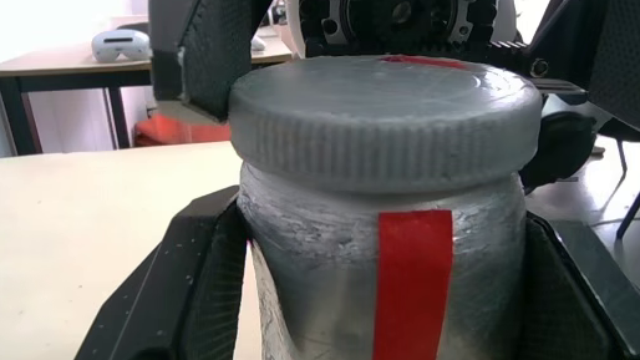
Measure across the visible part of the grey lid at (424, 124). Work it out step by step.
Actual span ≈ 4.7 cm
Endpoints: (230, 124), (538, 124)
Span in the image = 538 - 230 = 308 px
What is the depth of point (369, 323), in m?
0.071
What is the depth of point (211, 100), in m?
0.079
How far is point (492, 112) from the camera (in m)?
0.066
